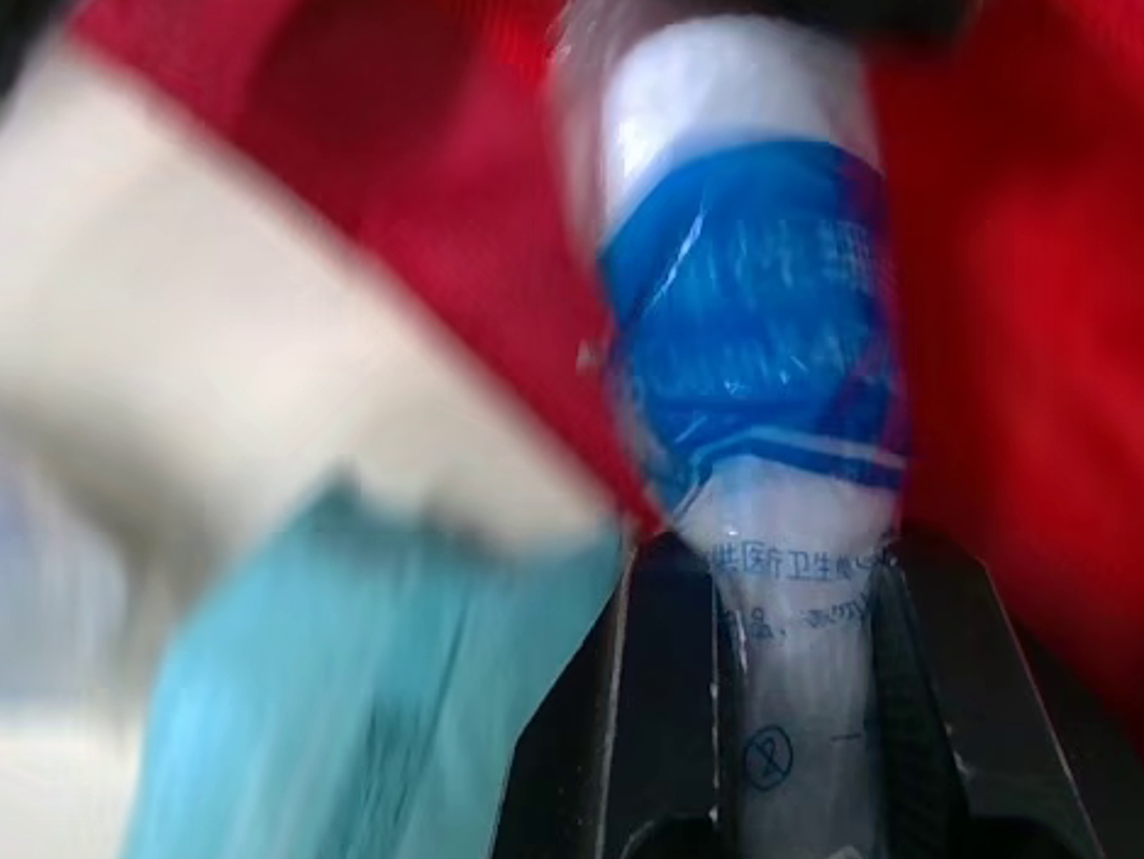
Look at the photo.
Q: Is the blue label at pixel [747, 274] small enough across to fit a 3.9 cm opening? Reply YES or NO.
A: YES.
